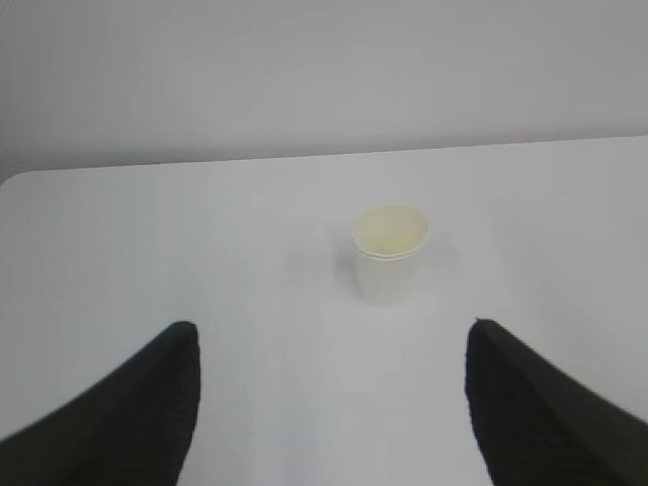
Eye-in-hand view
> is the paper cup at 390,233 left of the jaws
No.
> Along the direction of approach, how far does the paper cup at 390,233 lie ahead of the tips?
360 millimeters.
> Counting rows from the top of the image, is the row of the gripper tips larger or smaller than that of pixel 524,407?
Smaller.
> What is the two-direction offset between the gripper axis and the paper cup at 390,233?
61 millimeters to the right / 112 millimeters down.
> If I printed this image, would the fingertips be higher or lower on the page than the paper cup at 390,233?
Lower.
